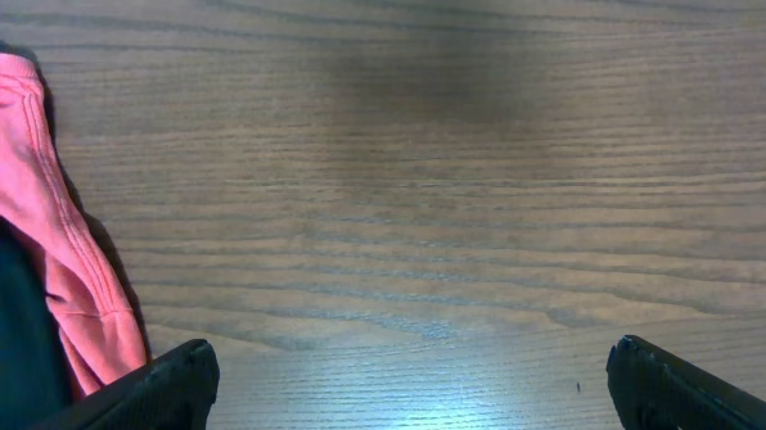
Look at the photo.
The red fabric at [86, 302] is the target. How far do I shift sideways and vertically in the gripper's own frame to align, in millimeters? left: 192, then down: 81
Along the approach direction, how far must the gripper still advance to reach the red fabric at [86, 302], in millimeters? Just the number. 123
